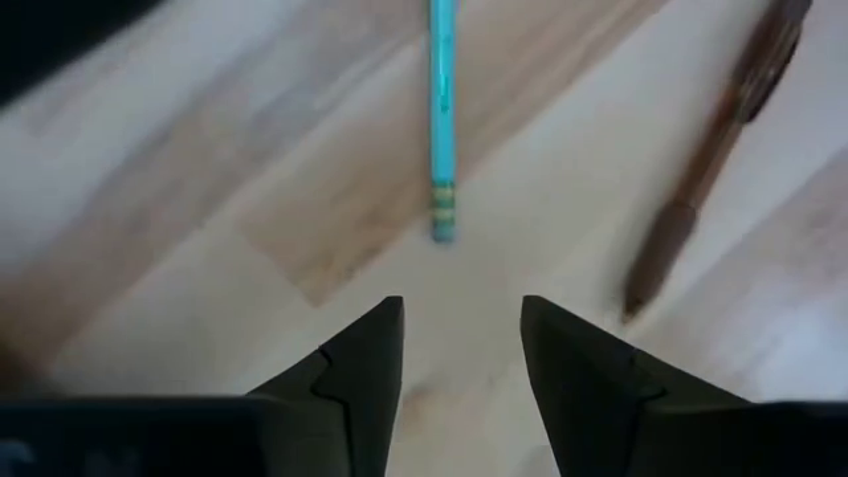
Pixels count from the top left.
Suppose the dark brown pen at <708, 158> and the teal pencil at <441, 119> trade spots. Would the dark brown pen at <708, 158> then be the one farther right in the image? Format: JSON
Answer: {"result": "no"}
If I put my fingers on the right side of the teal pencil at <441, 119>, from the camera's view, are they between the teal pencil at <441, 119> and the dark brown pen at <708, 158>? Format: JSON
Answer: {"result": "yes"}
